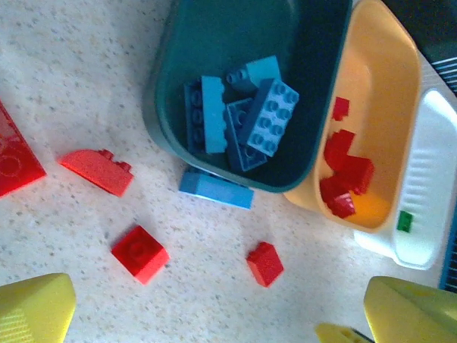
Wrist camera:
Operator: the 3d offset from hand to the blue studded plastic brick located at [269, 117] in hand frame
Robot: 4.4 cm to the right, 0.5 cm up, 19.3 cm forward.
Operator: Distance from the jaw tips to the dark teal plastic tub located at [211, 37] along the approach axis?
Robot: 24.1 cm.
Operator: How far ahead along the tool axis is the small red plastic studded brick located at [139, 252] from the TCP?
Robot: 11.8 cm.
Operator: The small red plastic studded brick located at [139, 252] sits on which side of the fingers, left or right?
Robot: Left.
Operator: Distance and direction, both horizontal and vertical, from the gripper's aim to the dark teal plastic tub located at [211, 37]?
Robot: 0.8 cm to the left, 6.8 cm up.
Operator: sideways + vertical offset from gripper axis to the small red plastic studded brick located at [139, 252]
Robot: 6.4 cm to the left, 8.6 cm down.
